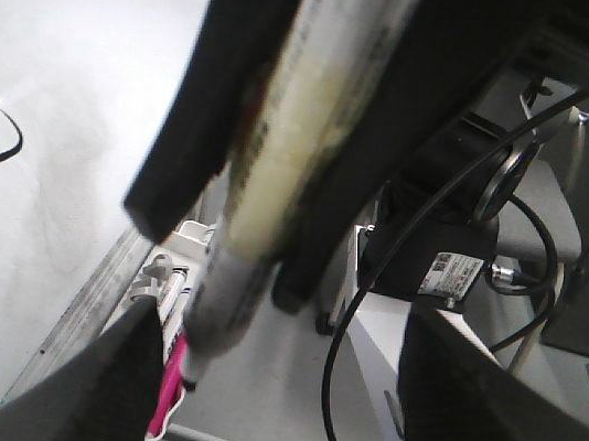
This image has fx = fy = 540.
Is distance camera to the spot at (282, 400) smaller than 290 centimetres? Yes
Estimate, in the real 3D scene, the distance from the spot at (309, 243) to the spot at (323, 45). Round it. I'd say 3 centimetres.
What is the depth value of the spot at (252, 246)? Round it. Looks like 9 centimetres.
